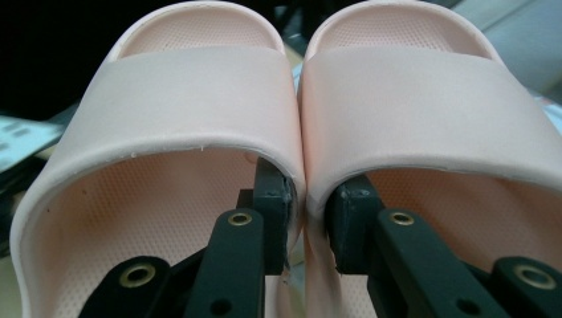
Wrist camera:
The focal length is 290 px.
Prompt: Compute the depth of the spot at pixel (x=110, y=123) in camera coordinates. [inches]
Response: 3.3

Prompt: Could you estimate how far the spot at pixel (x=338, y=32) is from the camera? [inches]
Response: 6.1

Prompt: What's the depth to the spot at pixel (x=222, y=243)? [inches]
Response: 2.4

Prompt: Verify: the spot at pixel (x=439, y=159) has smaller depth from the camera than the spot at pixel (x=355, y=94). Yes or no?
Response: yes

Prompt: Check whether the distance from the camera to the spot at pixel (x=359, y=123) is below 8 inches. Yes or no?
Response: yes

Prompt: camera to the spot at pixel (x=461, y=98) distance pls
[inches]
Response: 3.5

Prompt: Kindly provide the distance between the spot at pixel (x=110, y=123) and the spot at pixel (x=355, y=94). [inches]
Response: 3.0

